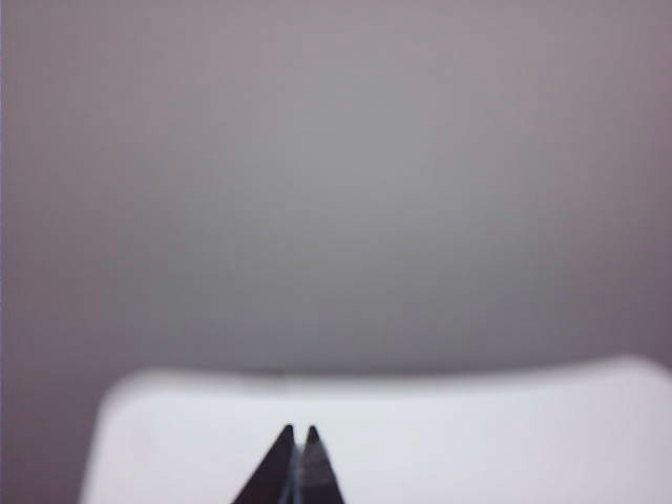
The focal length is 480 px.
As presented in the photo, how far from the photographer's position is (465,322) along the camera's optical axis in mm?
894

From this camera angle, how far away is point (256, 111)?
66.4 cm

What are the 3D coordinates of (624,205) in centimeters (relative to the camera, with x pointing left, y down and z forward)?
(-48.6, -8.3, 83.4)

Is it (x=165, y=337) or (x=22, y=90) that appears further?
(x=165, y=337)

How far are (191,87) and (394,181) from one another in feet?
1.05

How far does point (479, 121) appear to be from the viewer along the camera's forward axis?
0.73 meters

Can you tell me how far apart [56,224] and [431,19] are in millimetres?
600

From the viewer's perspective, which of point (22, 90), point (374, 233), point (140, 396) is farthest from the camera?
point (374, 233)

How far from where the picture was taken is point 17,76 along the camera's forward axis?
58.9 centimetres

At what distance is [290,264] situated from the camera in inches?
30.81

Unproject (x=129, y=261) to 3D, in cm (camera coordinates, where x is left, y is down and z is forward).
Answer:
(33.1, 1.3, 73.6)

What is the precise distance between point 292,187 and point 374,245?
0.557 ft

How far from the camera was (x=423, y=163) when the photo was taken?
74.3 centimetres

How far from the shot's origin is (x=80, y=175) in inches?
26.08

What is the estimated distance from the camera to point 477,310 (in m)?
0.89

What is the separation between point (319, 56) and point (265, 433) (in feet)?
1.58
